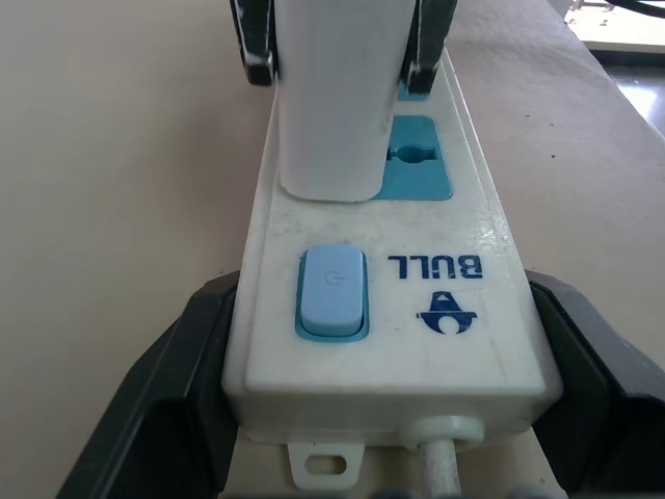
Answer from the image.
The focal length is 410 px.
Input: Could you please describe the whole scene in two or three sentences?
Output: A white power strip with blue sockets lies on a plain, light brownish-grey surface, with dark gripper fingers on either side of it. A white block-shaped plug is attached to the strip, with another pair of dark jaws around it. Part of a dark cable and a bright area can be seen in the upper right corner.
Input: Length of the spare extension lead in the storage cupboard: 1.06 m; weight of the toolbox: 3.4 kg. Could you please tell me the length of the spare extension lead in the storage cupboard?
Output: The spare extension lead in the storage cupboard is 1.06 m long.
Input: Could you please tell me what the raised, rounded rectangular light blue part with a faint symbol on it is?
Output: A power switch
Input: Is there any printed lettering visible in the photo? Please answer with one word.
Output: Yes
Input: depth of the power strip at 386,303
No need to be exact. Tell me briefly.
Output: About 8 cm.
Input: what is distance between the spot at 197,357 and the power strip at 386,303
No need to be exact. Tell me briefly.
Output: About 3 cm apart.
